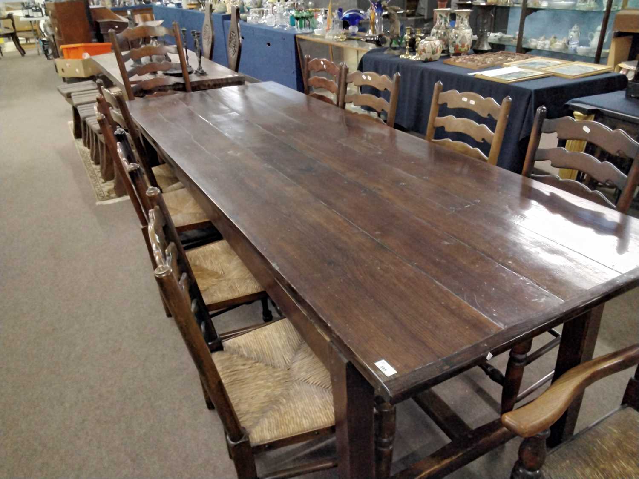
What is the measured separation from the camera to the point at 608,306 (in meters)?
1.93

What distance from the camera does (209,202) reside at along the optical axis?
4.57 feet

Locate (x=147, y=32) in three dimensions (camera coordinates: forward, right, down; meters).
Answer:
(3.04, -1.15, -1.38)

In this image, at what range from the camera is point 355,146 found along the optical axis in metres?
1.75

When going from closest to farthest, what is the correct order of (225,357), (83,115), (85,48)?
(225,357), (83,115), (85,48)

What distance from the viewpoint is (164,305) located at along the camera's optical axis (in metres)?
2.02

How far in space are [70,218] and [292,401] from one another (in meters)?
2.50

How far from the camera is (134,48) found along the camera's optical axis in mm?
2988

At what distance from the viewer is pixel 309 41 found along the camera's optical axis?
4.55 metres

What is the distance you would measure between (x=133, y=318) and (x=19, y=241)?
1236 millimetres

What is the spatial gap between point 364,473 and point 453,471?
348 mm

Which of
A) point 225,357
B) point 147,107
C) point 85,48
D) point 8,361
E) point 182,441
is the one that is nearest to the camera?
point 225,357

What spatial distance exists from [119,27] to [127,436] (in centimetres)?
632

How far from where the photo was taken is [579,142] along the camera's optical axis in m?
2.26

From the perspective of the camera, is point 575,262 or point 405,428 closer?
point 575,262

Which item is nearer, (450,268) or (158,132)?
(450,268)

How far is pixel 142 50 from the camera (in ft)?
9.40

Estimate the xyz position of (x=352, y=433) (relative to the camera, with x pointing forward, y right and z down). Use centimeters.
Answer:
(94, 7, 40)

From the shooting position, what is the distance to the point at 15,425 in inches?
62.6

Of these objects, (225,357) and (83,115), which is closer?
(225,357)

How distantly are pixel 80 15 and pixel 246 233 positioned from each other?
22.2 ft

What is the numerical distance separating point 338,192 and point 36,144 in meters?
4.16

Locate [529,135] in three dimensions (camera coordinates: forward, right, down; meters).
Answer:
(2.45, 1.13, -0.56)
